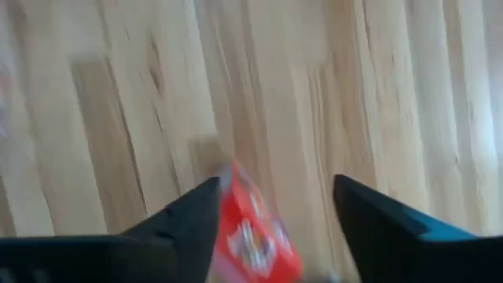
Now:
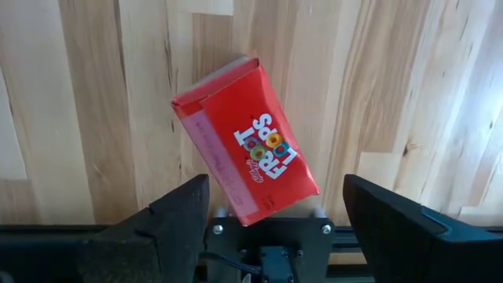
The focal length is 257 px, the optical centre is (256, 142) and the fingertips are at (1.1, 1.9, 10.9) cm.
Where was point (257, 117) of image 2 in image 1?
[240, 223]
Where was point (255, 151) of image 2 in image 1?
[247, 254]
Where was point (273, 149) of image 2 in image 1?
[258, 248]
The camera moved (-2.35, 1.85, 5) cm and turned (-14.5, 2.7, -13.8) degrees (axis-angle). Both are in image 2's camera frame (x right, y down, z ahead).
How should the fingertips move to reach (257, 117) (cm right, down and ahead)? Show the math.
In image 1: (240, 223)
Lens distortion: small
Without the rotation = (240, 223) rotated by (14.5, -2.7, 13.8) degrees = (218, 149)
Shift in x = 218 - 257 = -39 px
Pixels from centre = 218 - 256 = -38 px
Depth = (focal length * move right - pixels from centre * move ahead) / shift = (257 * (-2.35) - (-38) * 5) / (-39) = (-603.95 - (-190)) / (-39) = -413.95 / (-39) = 10.6 cm
Right of the camera = (x - centre x) * depth / focal length = (257 - 256) * 10.6 / 257 = 0.0 cm
Down from the camera = (y - centre y) * depth / focal length = (117 - 142) * 10.6 / 257 = -1.0 cm
From the fingertips = (right, down, depth) - fingertips = (0.0, -1.0, 10.6) - (1.1, 1.9, 10.9) = (-1.1, -2.9, -0.3) cm
Would the fingertips close on that exact spot? no
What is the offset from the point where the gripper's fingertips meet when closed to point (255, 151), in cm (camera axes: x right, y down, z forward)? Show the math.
In image 1: (247, 254)
Lens distortion: small
Without the rotation = (247, 254) rotated by (14.5, -2.7, 13.8) degrees = (219, 178)
Shift in x = 219 - 255 = -36 px
Pixels from centre = 219 - 256 = -37 px
Depth = (focal length * move right - pixels from centre * move ahead) / shift = (257 * (-2.35) - (-37) * 5) / (-36) = (-603.95 - (-185)) / (-36) = -418.95 / (-36) = 11.6 cm
Right of the camera = (x - centre x) * depth / focal length = (255 - 256) * 11.6 / 257 = 0.0 cm
Down from the camera = (y - centre y) * depth / focal length = (151 - 142) * 11.6 / 257 = 0.4 cm
From the fingertips = (right, down, depth) - fingertips = (0.0, 0.4, 11.6) - (1.1, 1.9, 10.9) = (-1.1, -1.5, 0.7) cm
Would the fingertips close on that exact spot? maybe
